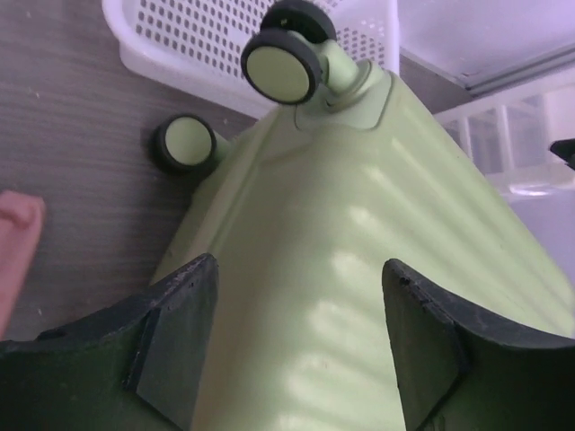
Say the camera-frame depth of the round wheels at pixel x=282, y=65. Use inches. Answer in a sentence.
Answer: The round wheels at pixel x=282, y=65 lies at roughly 9.9 inches from the camera.
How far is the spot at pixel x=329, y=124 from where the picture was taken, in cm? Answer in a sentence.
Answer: The distance between the lens and the spot at pixel x=329, y=124 is 24.6 centimeters.
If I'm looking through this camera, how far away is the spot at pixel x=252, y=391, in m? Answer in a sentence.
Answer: The spot at pixel x=252, y=391 lies at roughly 0.180 meters from the camera.
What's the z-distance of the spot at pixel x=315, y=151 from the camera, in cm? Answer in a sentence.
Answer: Measured from the camera, the spot at pixel x=315, y=151 is 24.0 centimeters away.
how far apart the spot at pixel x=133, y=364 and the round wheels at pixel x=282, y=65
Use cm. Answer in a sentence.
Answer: The distance of the spot at pixel x=133, y=364 from the round wheels at pixel x=282, y=65 is about 21.5 centimeters.
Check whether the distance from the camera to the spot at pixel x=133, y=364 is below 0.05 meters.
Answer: No
